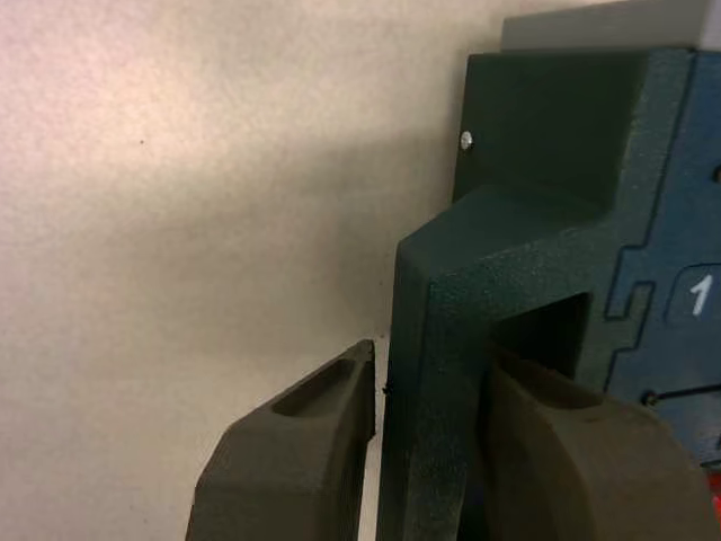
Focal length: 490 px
Relative to the camera, the dark teal end handle located at <430, 395> sits at a depth of 98 millimeters.
The Euclidean distance from the spot at pixel <559, 23> to the dark teal end handle located at <430, 395> measures 105 millimeters.
The estimated depth of the spot at pixel <442, 70> from the camera is 165 millimeters.
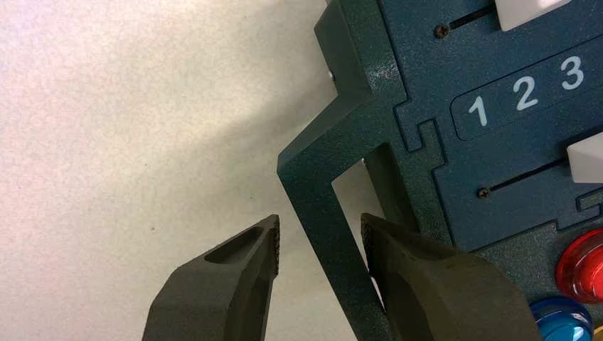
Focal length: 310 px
Relative to the camera, the dark green handle located at <328, 235> sits at a depth of 107 millimeters.
The Euclidean distance from the white sliders located at <589, 158> to the spot at pixel <18, 213> measures 287 millimeters.
The estimated depth of the spot at pixel <402, 140> from the camera is 100 millimeters.
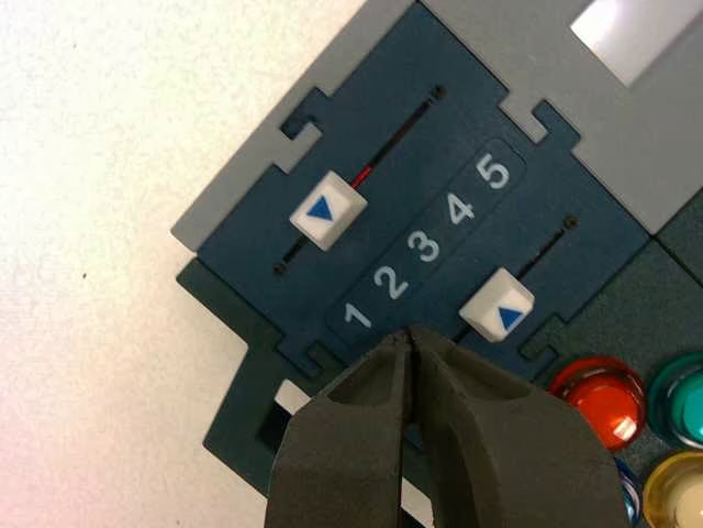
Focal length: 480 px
Relative to the camera, the spot at pixel <159, 74> sits at a depth of 223 millimeters.
The Euclidean distance from the spot at pixel <19, 305> to the spot at pixel <31, 186> measures 59 millimeters.
The estimated depth of the spot at pixel <70, 399> from the camera is 247 millimeters.
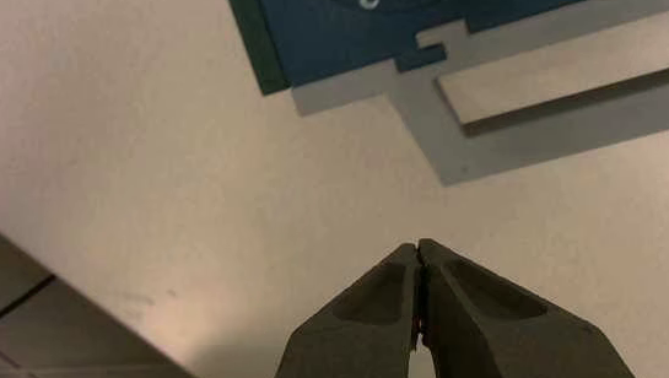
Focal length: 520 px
Relative to the camera, the handle located at <608, 108> sits at a depth of 154 millimeters.
The Euclidean distance from the handle located at <608, 108> to the spot at pixel <179, 242> measures 237 millimeters.
The estimated depth of the spot at pixel <251, 362> from the camera is 321 millimeters.
